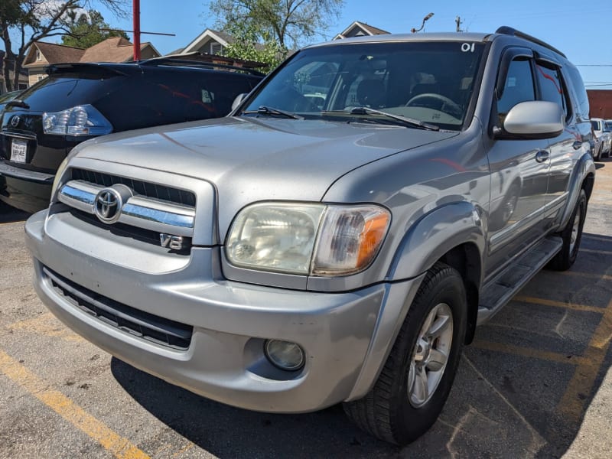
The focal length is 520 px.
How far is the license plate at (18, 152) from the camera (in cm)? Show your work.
Edge pixels: (18, 139), (18, 163)
Actual size ~ 22.8 cm
Size in pixels = 163 - 139 = 24 px
Distance = focal length * actual size / size in pixels = 520 * 22.8 / 24 = 494.0 cm
